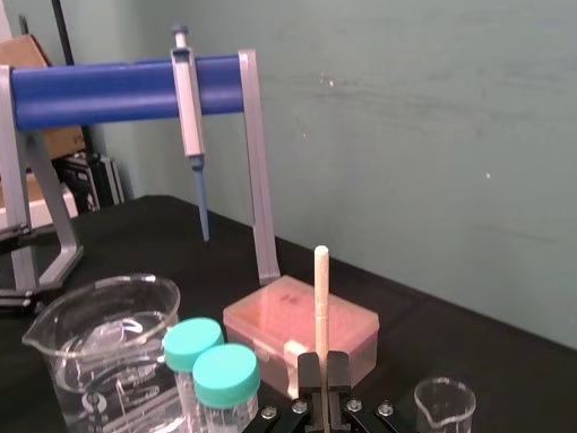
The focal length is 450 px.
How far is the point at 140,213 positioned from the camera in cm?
82.2

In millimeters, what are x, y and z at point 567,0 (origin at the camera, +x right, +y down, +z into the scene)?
(353, -274, 545)

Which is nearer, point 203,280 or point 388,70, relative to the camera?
point 203,280

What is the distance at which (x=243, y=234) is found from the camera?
0.698 meters

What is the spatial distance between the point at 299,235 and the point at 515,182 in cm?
52.9

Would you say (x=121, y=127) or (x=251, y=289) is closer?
(x=251, y=289)

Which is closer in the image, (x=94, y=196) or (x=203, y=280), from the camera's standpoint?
(x=203, y=280)

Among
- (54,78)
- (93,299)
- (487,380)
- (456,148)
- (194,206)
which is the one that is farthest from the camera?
(194,206)

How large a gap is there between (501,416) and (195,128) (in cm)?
39.8

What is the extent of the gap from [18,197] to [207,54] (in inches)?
28.92

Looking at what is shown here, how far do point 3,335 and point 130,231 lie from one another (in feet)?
0.907

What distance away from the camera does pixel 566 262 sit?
64.9 cm

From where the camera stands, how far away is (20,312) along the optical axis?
36.9 centimetres

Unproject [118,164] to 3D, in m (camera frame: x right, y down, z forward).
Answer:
(-0.675, -0.207, 1.771)

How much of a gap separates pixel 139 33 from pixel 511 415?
1.358 m

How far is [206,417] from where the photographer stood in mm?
236

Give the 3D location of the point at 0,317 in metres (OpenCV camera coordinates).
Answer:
(-0.236, 0.082, 0.369)

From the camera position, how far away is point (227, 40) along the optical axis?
104.1 cm

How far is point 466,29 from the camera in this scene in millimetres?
646

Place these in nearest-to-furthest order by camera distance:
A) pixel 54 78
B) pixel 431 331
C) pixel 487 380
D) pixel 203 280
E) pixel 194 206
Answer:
pixel 487 380, pixel 431 331, pixel 54 78, pixel 203 280, pixel 194 206

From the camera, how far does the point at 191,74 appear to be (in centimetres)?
48.8

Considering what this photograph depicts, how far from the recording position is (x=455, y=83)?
2.240 feet

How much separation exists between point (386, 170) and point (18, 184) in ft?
1.939
